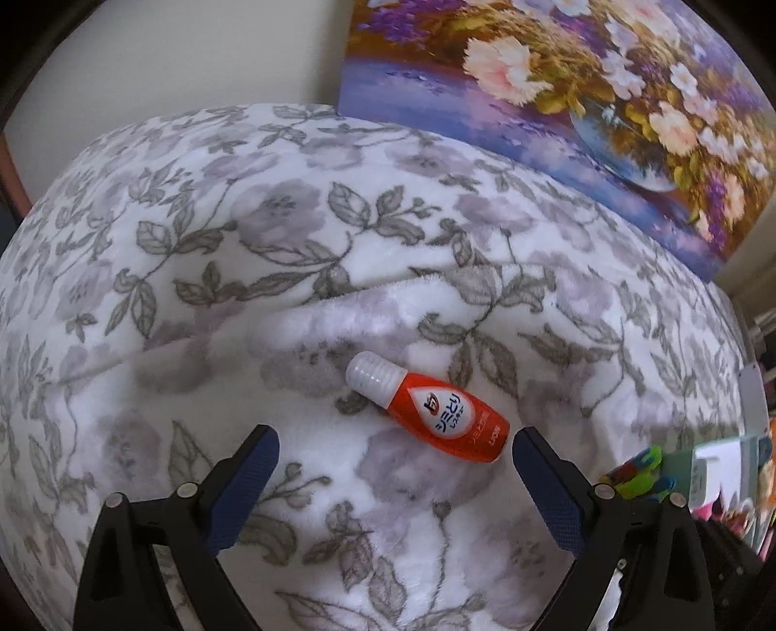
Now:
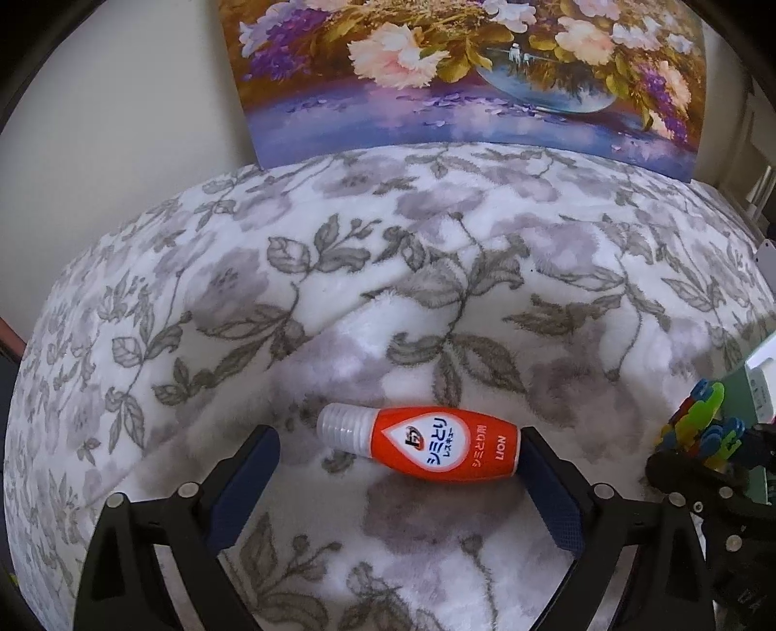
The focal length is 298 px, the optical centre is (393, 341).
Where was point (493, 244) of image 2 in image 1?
[531, 270]
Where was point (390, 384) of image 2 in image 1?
[414, 353]
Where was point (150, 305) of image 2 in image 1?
[191, 201]
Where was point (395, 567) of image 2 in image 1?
[372, 512]
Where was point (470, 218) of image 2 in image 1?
[516, 238]
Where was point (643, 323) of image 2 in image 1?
[623, 382]
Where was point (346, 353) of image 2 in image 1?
[386, 313]
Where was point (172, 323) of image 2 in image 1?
[213, 226]
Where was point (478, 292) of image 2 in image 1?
[505, 304]
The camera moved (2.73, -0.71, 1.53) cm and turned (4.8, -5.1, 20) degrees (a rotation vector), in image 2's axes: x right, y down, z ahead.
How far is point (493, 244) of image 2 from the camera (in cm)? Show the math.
Same point in image 1: (531, 270)
Lens distortion: too large to triangulate
Depth by eye ≈ 14.5 cm
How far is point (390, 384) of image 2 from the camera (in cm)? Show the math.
Same point in image 1: (414, 353)
Lens distortion: small
Without the rotation = (414, 353) rotated by (-4.8, 5.1, -20) degrees = (448, 365)
Parallax in x = 448 − 390 = 58 px
Pixels from centre = 448 − 393 = 55 px
Depth = (focal length × move right − pixels from centre × move ahead) / parallax = (298 × 2.73 − 55 × 1.53) / 58 = (813.54 − 84.15) / 58 = 729.39 / 58 = 12.6 cm
